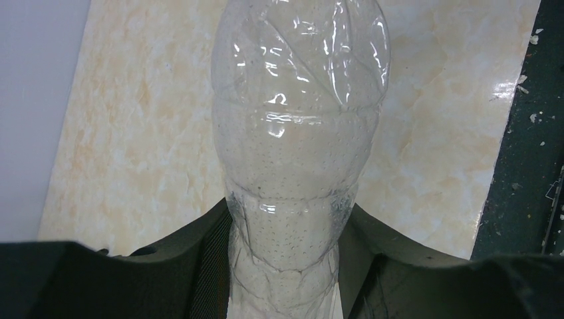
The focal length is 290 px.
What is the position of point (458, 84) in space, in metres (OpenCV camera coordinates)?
(0.136, -0.059, 0.225)

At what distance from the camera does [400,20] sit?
0.829 ft

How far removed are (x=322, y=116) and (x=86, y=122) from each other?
57.5 cm

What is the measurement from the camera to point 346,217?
118 mm

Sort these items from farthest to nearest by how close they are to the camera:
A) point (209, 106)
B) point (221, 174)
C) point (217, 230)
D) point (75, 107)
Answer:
point (75, 107) > point (209, 106) > point (221, 174) > point (217, 230)

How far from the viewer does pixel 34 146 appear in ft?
1.787

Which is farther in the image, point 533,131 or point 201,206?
point 201,206

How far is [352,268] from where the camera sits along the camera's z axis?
0.110 metres

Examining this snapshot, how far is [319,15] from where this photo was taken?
90 millimetres

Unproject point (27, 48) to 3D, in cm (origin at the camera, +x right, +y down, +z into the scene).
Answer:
(-46.2, -19.8, 50.8)

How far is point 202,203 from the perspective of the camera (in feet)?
1.153

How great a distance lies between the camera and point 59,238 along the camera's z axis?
20.88 inches

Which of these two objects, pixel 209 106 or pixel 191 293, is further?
pixel 209 106

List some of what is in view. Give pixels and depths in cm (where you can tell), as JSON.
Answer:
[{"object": "table", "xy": [508, 87], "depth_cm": 20.8}, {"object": "clear bottle", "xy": [299, 133]}]

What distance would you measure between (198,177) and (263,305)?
0.863 feet

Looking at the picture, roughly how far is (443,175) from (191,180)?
0.282 meters

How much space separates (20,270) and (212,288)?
6.9 cm

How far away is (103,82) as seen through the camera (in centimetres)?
50.5
